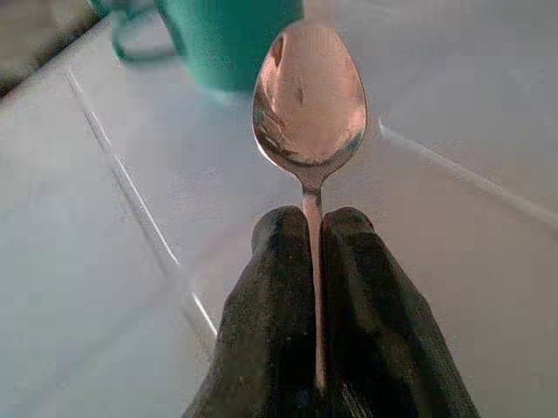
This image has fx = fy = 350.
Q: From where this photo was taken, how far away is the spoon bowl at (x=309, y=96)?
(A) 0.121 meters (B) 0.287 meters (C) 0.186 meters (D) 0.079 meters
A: A
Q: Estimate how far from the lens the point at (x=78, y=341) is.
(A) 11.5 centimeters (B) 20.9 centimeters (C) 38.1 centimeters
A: A
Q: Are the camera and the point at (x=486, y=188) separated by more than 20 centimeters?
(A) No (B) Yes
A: A
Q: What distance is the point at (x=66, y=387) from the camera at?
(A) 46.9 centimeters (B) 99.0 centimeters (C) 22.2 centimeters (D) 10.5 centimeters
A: D
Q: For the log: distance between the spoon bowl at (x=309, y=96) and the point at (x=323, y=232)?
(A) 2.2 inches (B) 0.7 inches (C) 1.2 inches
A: A
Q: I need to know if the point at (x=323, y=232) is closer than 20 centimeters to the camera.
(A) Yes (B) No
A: A
